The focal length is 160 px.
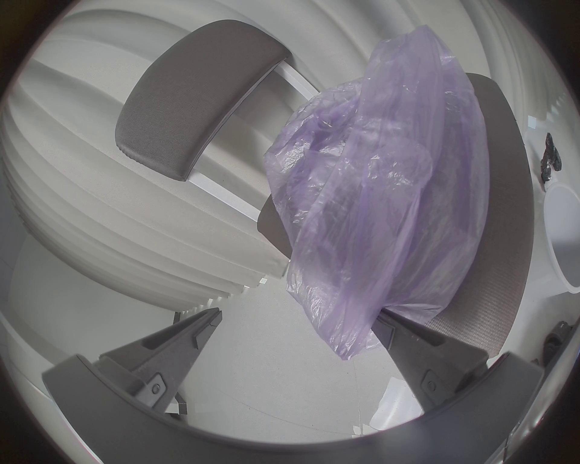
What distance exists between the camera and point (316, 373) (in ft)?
1.520

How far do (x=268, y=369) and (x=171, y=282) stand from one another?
880mm

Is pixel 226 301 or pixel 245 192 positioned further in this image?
pixel 226 301

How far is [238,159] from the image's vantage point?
39.8 cm

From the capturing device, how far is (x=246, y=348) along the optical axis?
75.5 cm

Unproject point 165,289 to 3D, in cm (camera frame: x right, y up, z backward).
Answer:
(-103.0, -47.0, -104.0)

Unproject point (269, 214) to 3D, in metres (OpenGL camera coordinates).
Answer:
(-0.037, 0.033, -0.282)

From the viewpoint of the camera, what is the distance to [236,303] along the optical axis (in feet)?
3.368

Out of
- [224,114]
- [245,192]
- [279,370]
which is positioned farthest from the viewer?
[279,370]

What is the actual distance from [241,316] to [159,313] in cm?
181.6

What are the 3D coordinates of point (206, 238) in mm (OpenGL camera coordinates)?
(-317, -20, -552)

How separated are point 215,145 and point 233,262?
0.475 metres

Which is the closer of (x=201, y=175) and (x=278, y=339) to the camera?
(x=201, y=175)

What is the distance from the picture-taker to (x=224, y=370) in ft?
2.603

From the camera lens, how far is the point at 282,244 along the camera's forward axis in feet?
0.773

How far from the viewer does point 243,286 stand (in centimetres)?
97.8

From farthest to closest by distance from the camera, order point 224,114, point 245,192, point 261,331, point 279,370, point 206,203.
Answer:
1. point 261,331
2. point 279,370
3. point 245,192
4. point 206,203
5. point 224,114

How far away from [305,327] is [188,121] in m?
0.749

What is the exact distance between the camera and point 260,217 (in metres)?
0.305

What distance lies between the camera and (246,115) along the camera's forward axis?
302 millimetres

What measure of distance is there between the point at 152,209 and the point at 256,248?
43.3cm

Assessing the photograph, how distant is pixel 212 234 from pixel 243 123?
0.405 meters
